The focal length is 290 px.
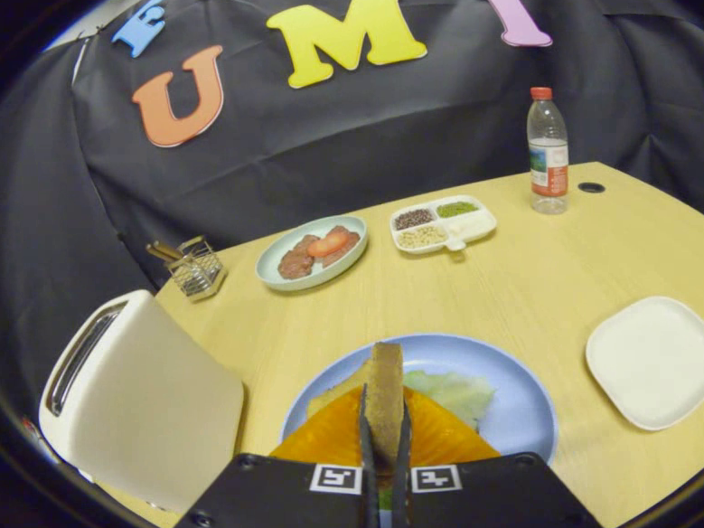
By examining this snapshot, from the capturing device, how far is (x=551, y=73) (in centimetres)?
45.8

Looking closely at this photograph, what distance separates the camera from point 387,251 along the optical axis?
1.450ft

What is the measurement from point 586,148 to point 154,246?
1.050m

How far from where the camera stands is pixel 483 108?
56.7 cm

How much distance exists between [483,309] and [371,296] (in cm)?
13.6

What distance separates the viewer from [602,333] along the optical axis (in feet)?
0.585

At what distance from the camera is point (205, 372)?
222 mm

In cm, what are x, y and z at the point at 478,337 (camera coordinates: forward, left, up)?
(24.8, -11.7, -8.1)

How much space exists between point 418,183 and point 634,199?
1.690ft

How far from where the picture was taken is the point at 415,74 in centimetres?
53.6

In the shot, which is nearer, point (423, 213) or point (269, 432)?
point (269, 432)

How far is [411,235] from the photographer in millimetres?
436

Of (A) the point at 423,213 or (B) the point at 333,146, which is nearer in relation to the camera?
(A) the point at 423,213

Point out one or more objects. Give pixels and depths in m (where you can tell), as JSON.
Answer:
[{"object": "white tray", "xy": [656, 360]}, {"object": "toaster", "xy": [141, 400]}, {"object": "orange slice", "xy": [439, 437], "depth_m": 0.086}, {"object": "bread slice", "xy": [386, 382]}, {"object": "blue plate", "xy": [520, 400], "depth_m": 0.160}]

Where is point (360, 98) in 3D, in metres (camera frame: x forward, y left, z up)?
(0.580, -0.004, 0.446)

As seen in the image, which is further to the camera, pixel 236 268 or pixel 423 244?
pixel 236 268

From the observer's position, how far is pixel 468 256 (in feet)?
1.208

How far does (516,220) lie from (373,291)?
0.879 ft
